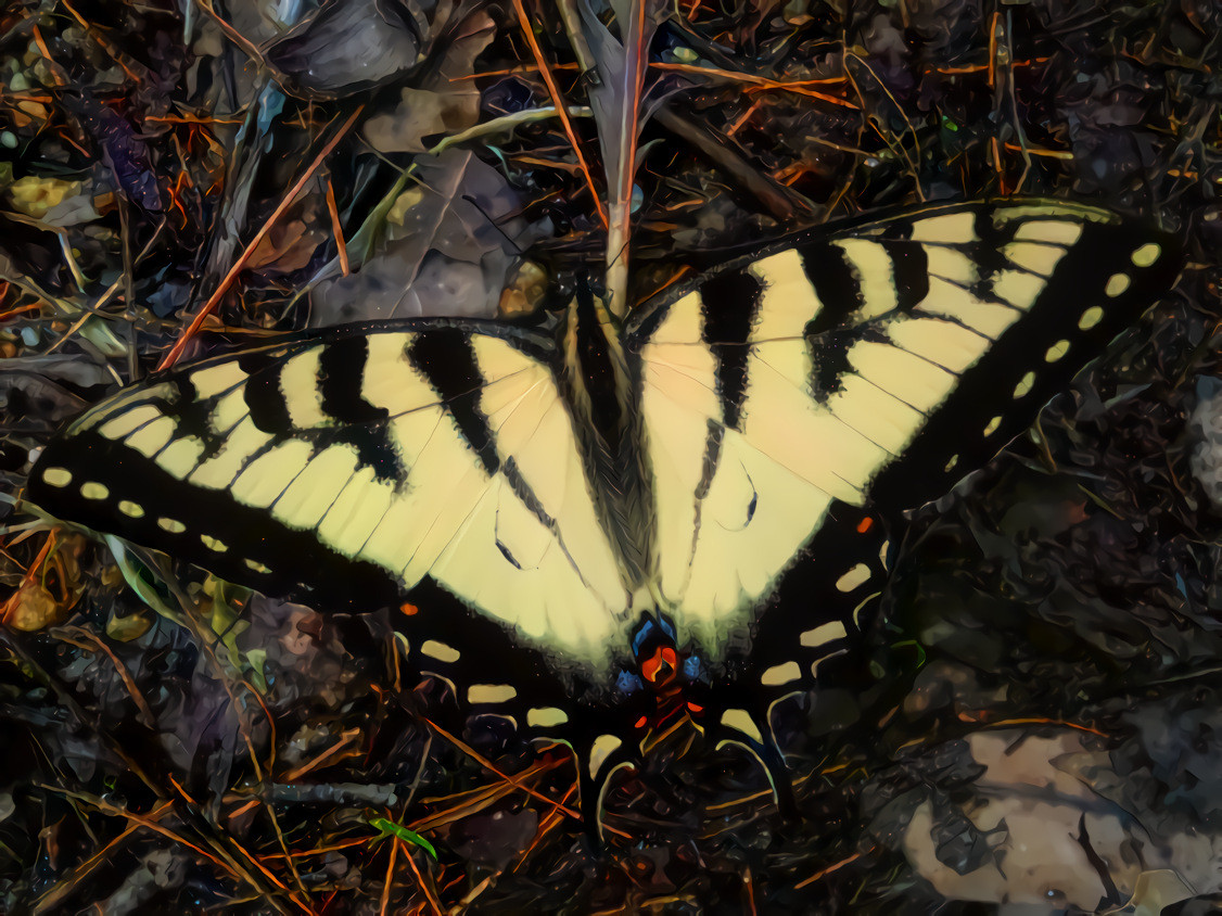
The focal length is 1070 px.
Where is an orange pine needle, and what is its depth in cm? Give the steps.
Pixel: (255, 244)
Edges: (161, 369), (360, 105)
Span in the image = sqrt((360 - 161)^2 + (369 - 105)^2) = 331 px
Real span ≈ 2.9 cm
Distance = focal length * real span / span in the image = 1070 * 2.9 / 331 = 9.4 cm
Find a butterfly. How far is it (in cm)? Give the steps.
Pixel: (626, 466)
Edges: (45, 508), (1173, 278)
Span in the image = sqrt((1173 - 45)^2 + (508 - 278)^2) = 1151 px
Real span ≈ 8.9 cm
Distance = focal length * real span / span in the image = 1070 * 8.9 / 1151 = 8.3 cm
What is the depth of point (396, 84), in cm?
9.5
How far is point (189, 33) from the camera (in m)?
0.096
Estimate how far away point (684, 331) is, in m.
0.083
